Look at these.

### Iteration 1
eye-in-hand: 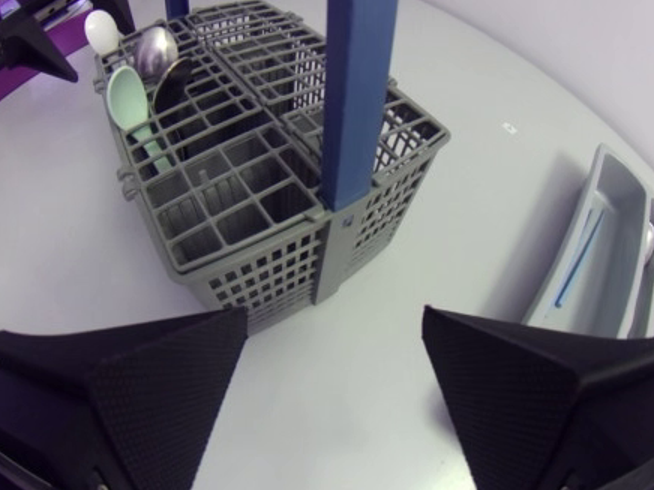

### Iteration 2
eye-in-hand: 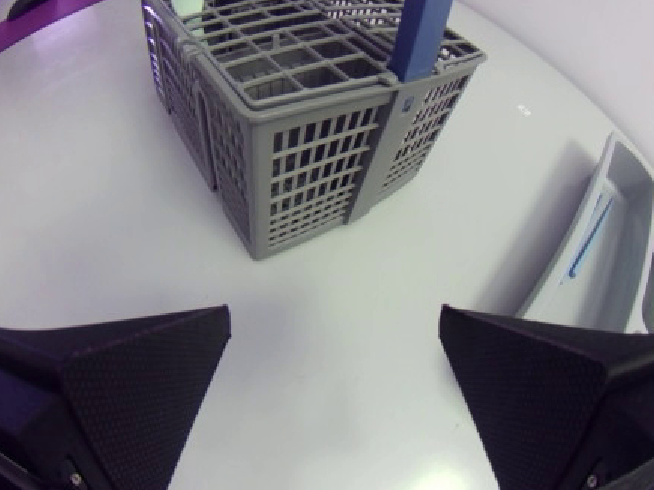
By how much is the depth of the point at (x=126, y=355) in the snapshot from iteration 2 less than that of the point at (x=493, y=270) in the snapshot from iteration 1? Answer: 209 millimetres

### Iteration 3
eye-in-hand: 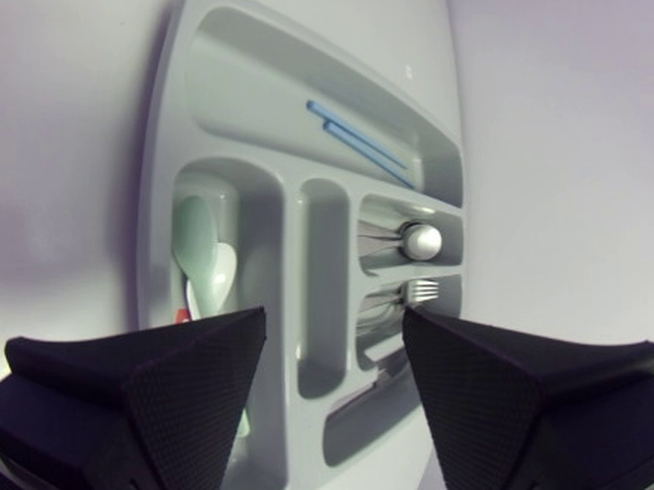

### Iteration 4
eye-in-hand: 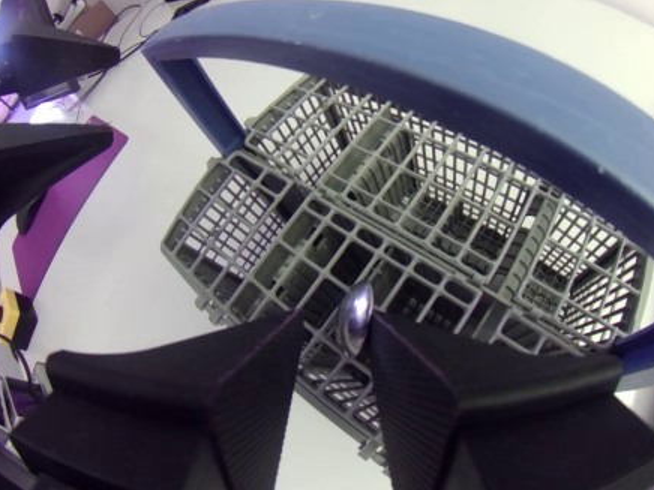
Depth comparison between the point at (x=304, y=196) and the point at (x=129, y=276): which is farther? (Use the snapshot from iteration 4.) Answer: The point at (x=129, y=276)
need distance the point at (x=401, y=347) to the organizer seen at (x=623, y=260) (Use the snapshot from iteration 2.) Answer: 251 millimetres
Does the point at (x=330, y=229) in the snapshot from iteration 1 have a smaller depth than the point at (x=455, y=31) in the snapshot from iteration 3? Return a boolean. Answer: True
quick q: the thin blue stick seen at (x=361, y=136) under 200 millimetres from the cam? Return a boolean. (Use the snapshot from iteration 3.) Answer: False
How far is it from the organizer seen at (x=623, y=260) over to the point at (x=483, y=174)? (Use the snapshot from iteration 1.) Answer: 179 millimetres
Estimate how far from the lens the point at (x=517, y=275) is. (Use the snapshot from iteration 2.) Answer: 233 millimetres
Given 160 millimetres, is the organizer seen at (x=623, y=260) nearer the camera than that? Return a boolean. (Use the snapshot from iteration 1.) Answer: False
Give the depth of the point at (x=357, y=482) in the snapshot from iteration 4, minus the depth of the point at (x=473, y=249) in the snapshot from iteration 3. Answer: -399 millimetres
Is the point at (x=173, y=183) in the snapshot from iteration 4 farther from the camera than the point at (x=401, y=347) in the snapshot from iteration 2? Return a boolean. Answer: True
